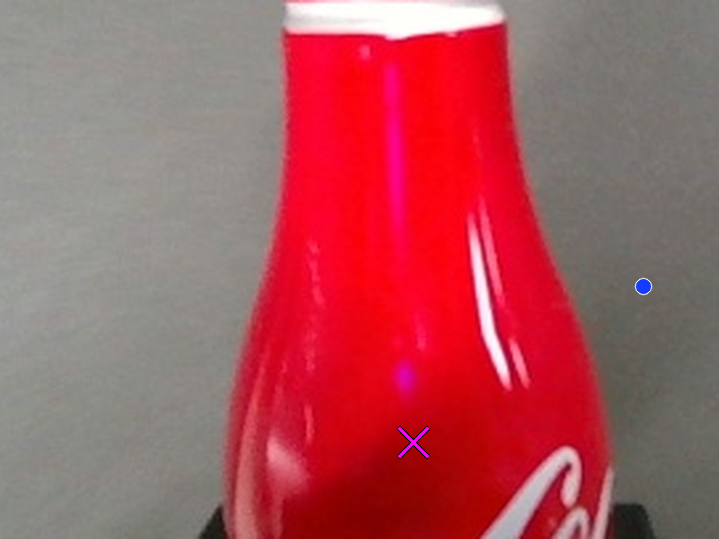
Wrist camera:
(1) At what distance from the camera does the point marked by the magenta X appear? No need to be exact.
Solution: 0.11 m, roughly.
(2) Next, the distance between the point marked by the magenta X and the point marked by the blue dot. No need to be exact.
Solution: I'd say 0.11 m.
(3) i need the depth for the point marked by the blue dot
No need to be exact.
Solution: Depth: 0.21 m.
